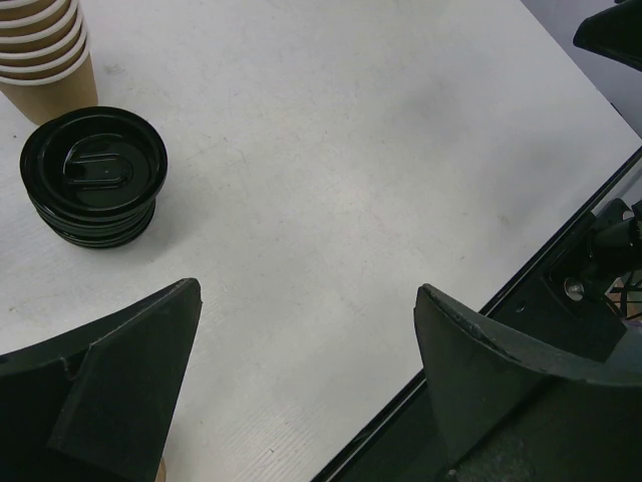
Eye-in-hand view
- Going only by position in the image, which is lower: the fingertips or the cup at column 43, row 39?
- the fingertips
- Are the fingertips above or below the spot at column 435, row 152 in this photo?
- below
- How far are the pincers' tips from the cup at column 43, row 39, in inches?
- 10.6 inches
